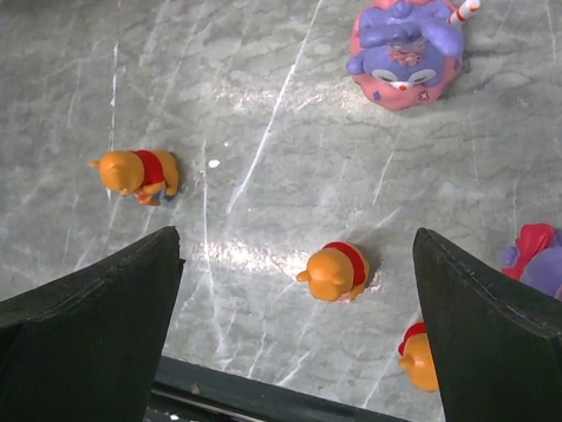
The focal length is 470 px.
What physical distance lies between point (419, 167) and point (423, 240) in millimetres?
119

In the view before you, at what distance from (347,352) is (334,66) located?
166mm

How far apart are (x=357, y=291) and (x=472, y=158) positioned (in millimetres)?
93

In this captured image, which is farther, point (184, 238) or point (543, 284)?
point (184, 238)

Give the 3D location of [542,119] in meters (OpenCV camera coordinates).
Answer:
(0.130, -0.045, 0.219)

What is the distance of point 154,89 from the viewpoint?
31.4cm

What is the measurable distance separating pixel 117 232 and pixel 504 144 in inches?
10.18

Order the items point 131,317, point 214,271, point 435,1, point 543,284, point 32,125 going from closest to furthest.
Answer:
point 131,317
point 543,284
point 435,1
point 214,271
point 32,125

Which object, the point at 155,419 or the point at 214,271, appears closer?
the point at 214,271

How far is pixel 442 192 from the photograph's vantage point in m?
0.243

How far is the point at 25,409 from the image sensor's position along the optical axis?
0.076m

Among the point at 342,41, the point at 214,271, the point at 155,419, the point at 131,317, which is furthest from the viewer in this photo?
the point at 155,419

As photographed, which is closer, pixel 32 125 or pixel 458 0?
pixel 458 0

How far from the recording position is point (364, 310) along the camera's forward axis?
267 millimetres

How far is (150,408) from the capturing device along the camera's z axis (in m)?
0.337

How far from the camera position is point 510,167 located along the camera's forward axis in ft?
0.746

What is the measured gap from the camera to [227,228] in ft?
0.983

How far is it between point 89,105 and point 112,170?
3.70 inches

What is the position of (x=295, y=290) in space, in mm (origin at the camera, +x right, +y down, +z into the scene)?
(9, 47, 283)

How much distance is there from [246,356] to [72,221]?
6.50 inches

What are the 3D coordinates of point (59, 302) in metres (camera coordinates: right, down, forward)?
(-0.041, 0.017, 0.091)

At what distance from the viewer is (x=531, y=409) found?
0.067 metres

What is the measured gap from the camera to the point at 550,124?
218mm
